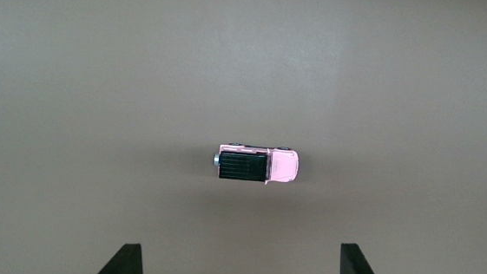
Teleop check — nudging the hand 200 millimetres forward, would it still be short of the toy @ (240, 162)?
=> yes
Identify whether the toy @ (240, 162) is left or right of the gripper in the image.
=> left
